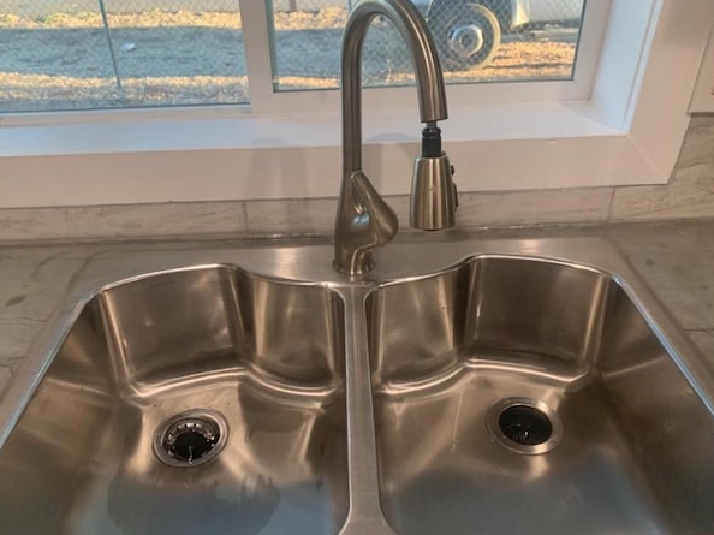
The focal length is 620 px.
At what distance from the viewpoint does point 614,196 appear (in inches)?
39.4

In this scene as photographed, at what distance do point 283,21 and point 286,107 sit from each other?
0.45 ft

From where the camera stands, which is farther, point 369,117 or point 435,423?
point 369,117

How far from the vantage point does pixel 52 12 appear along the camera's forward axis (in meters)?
1.01

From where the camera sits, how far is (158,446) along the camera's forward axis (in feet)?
2.77

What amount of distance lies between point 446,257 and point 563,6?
1.53 ft

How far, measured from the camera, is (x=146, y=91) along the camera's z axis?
108cm

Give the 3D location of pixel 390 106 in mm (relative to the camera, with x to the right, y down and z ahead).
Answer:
(57, -276, 1074)

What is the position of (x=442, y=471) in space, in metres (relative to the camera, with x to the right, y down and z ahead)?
(0.11, 0.27, 0.82)

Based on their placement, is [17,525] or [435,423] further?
[435,423]

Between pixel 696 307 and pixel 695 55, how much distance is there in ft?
1.17

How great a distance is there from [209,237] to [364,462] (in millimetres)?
520

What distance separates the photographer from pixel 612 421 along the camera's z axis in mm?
872

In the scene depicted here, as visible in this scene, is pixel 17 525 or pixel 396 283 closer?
pixel 17 525

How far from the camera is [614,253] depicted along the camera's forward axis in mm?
944

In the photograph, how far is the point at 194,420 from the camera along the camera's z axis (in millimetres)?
888

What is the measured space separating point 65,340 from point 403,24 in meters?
0.57

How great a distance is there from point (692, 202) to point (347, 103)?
0.61 m

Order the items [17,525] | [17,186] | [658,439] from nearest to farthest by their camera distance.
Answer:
[17,525] → [658,439] → [17,186]

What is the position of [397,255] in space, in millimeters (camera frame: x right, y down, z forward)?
(61, -18, 950)

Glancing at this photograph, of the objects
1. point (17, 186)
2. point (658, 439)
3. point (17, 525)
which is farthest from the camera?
point (17, 186)

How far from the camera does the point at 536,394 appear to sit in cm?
93

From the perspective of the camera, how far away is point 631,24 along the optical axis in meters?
0.94
